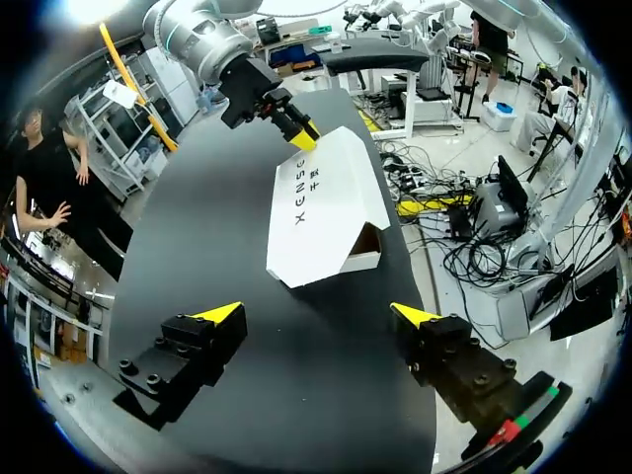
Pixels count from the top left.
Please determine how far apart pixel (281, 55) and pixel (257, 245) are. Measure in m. 4.44 meters.
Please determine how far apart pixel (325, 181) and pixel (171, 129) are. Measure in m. 4.07 meters.
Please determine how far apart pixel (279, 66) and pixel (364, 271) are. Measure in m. 4.40 meters.
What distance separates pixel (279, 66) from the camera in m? 3.08 meters.
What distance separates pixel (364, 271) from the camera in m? 0.27 meters.
